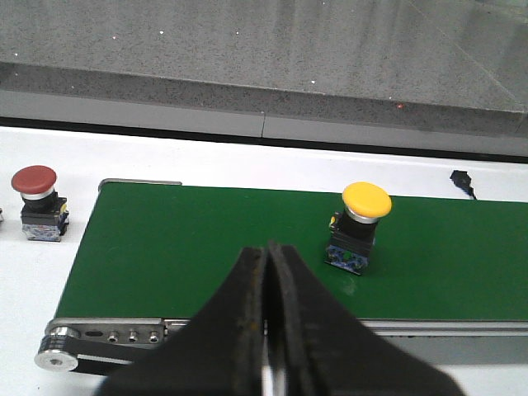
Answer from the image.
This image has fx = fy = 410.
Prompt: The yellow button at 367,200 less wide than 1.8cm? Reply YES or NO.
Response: NO.

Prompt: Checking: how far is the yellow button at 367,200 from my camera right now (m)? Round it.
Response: About 0.33m from the camera.

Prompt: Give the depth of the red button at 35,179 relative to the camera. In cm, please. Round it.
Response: Depth: 39cm.

